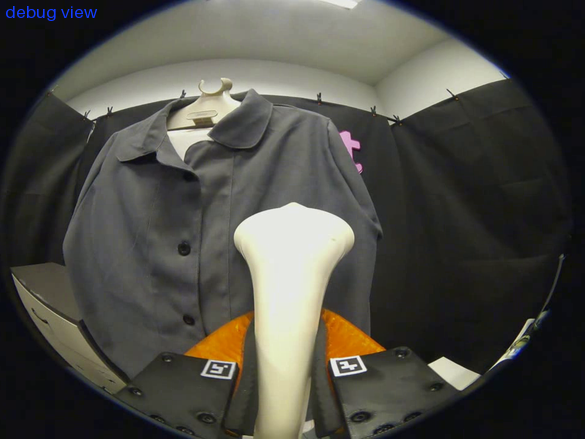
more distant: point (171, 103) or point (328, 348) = point (171, 103)
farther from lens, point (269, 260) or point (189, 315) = point (189, 315)
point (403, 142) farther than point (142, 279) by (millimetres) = 886
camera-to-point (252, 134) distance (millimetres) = 237
